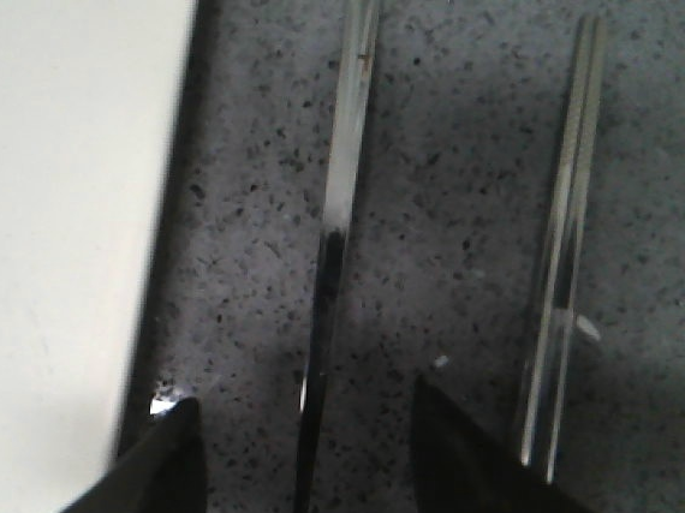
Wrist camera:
Suppose this picture is shown in an ordinary, unmirrored preview. Does the chopsticks at (559, 266) appear on the right or left side of the slim silver handle at (331, 276)? right
To grab the chopsticks at (559, 266) from the side while staying clear of the slim silver handle at (331, 276), approach from its right or left side, camera's view? right
